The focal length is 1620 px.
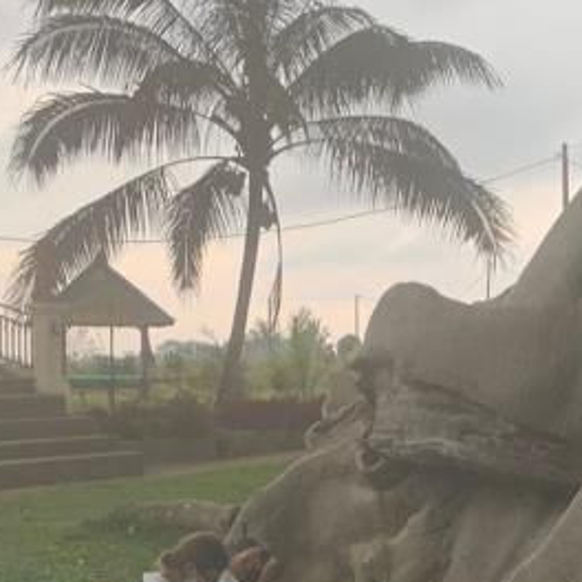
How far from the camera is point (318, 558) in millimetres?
9111

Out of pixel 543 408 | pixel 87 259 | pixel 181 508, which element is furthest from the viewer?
pixel 87 259

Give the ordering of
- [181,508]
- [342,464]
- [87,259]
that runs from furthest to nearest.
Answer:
[87,259] > [181,508] > [342,464]

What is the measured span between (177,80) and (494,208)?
5.21 meters

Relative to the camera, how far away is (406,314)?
6613 millimetres

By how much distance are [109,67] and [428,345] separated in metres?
18.3

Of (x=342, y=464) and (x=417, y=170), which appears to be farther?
(x=417, y=170)

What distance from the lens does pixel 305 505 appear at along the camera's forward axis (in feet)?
30.4

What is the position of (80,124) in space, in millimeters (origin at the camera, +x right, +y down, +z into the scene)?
(-3035, -2381, 23795)

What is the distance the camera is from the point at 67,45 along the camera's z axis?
23866mm

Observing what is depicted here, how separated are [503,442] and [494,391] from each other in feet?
0.71

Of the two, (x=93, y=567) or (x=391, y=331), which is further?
(x=93, y=567)

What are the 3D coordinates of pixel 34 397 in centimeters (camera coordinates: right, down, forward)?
(-375, 156, 2368)

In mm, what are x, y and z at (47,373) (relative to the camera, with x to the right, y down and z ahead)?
(-3692, 1252, 24624)

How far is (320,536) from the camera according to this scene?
9.16m

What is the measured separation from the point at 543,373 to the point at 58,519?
10039 millimetres

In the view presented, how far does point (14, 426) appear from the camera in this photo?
22.2 m

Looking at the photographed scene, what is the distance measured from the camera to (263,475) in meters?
20.5

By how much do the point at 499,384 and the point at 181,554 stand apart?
57.0 inches

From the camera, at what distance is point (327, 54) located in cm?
2462

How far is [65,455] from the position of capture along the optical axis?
2153 centimetres

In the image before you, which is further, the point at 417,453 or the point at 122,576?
the point at 122,576

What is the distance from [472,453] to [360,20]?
18.9 metres
